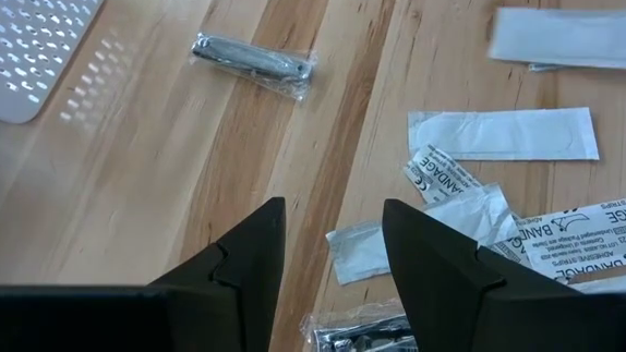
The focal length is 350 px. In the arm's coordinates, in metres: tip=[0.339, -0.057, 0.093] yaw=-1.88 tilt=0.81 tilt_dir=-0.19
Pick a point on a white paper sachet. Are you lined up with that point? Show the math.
White paper sachet: pixel (534, 134)
Spot straight below the gripper: (343, 263)
Gap right in the image ≈ 0.103 m
Gap up in the image ≈ 0.061 m
Image right, in the arm's axes = (cos(yaw), sin(yaw)) = (cos(-1.88), sin(-1.88)) = (-0.304, -0.953)
Image up, in the arm's axes = (-sin(yaw), cos(yaw)) = (0.953, -0.304)
Move = gap right × image right + gap up × image up = 0.103 × (-0.304, -0.953) + 0.061 × (0.953, -0.304) = (0.027, -0.117) m
Target = tip + move = (0.339, -0.057) + (0.027, -0.117) = (0.366, -0.174) m
Length of the move = √(0.027² + (-0.117)²) = 0.120 m
Lined up (within 0.02 m)? 0.120 ≥ 0.02, so no
